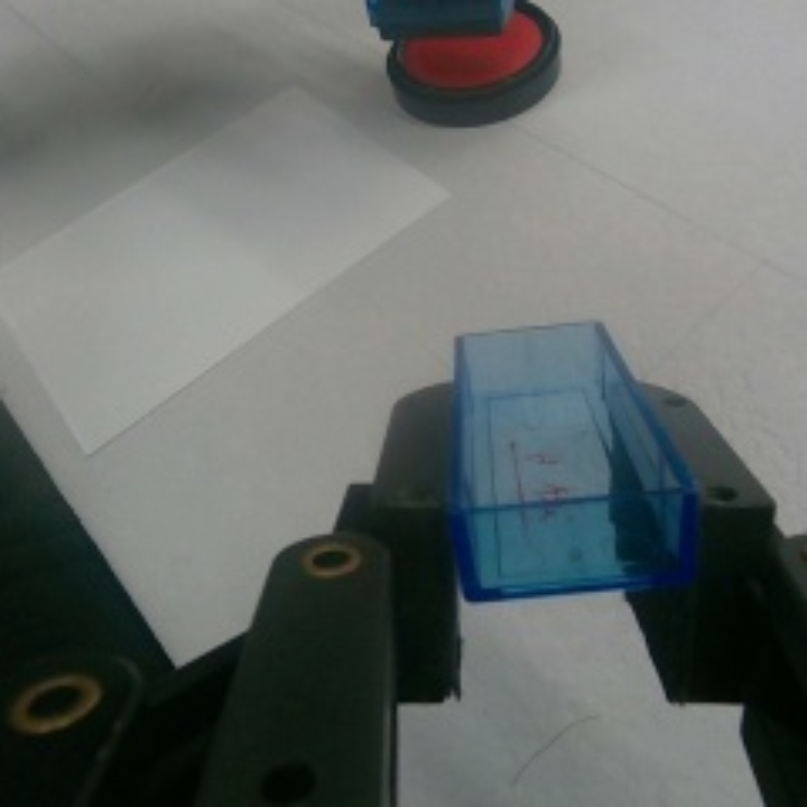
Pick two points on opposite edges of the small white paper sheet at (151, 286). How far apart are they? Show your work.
Real size ≈ 14.5 cm
Endpoints: (35, 368), (362, 138)
Size in pixels = √((362 − 35)² + (368 − 138)²) = 400 px
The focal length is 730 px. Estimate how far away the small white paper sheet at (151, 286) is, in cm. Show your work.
Depth = focal length × real size / size in pixels = 730 × 14.5 / 400 = 26.5 cm
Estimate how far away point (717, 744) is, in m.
0.156
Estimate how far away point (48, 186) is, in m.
0.299
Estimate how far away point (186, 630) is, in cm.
19.0
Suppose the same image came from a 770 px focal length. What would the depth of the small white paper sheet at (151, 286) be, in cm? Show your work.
Depth = focal length × real size / size in pixels = 770 × 14.5 / 400 = 27.9 cm
